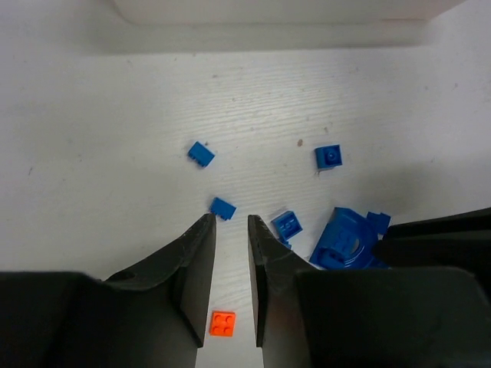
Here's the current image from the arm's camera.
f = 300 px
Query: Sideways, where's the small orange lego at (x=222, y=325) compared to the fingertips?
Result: 1 cm to the left.
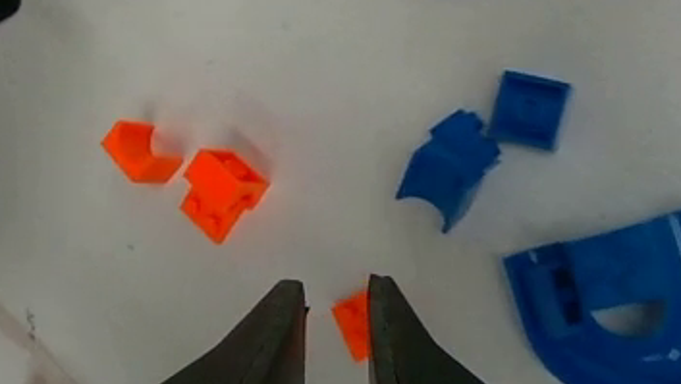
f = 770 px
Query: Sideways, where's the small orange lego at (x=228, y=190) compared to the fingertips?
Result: 3 cm to the left.
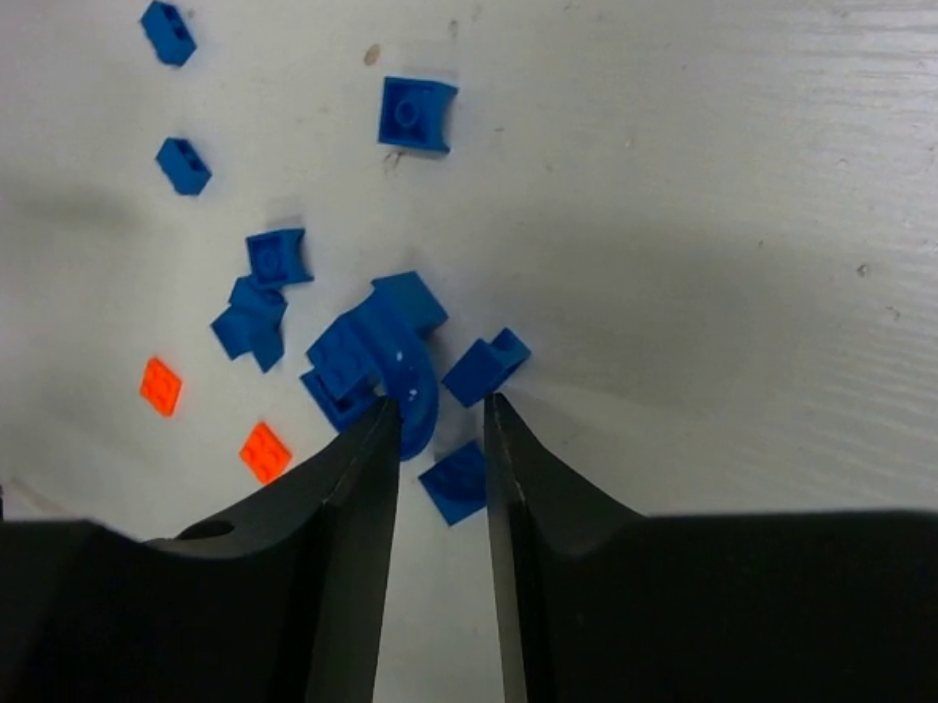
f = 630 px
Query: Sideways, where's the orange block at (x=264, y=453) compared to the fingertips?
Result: 6 cm to the left.
